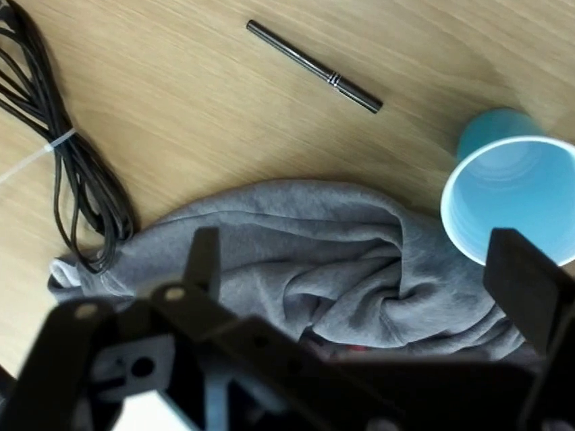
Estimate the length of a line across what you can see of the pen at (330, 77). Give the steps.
Real span ≈ 13.7 cm
Edge pixels: (247, 23), (380, 109)
Span in the image = sqrt((380 - 247)^2 + (109 - 23)^2) = 158 px
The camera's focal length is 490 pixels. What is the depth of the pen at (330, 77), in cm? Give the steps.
Depth = focal length * real span / span in the image = 490 * 13.7 / 158 = 42.5 cm
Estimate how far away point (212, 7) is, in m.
0.434
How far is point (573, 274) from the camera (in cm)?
44.9
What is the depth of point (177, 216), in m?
0.528
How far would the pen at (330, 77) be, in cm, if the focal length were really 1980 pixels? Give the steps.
Depth = focal length * real span / span in the image = 1980 * 13.7 / 158 = 171.7 cm
